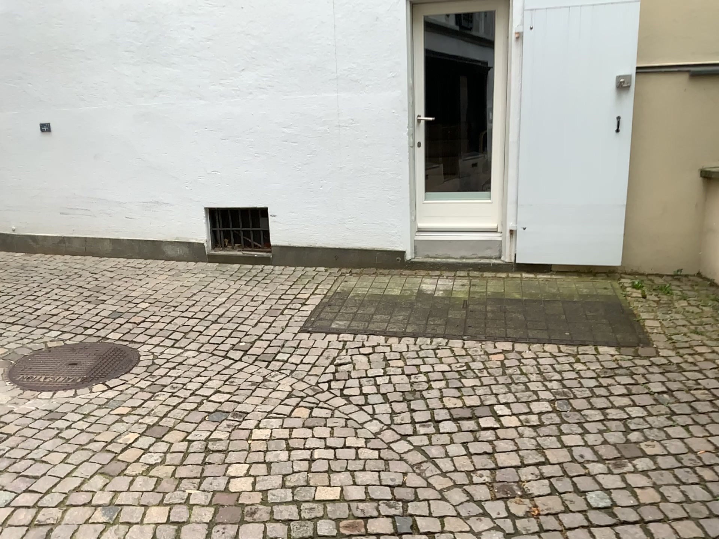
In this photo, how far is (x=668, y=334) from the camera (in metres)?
3.68

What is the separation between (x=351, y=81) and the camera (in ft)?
15.9

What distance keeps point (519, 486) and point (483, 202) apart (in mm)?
2972

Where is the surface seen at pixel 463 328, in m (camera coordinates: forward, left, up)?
(3.91, -0.72, -0.38)

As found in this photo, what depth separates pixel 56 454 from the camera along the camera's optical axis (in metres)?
2.61

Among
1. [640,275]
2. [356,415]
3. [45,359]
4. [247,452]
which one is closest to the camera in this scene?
[247,452]

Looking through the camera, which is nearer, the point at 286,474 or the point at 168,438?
the point at 286,474

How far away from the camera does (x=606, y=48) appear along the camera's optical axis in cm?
423

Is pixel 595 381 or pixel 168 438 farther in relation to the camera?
pixel 595 381

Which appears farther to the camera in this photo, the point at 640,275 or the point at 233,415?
the point at 640,275

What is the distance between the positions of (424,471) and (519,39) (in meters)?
3.33

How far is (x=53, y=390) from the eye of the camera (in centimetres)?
326

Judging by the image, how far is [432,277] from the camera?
4805mm

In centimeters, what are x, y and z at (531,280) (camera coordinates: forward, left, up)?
(463, -138, -9)

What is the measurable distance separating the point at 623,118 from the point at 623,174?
0.41 metres

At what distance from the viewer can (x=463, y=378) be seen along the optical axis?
10.7ft

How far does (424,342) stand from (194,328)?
62.9 inches

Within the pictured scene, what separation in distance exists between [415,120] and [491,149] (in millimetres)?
658

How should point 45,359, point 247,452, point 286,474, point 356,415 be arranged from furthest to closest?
point 45,359
point 356,415
point 247,452
point 286,474

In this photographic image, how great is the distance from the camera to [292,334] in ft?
13.1

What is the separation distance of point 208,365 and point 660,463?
2.41 m

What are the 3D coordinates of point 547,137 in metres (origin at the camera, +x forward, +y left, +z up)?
(4.50, -1.46, 1.00)

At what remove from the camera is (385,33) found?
4672 mm
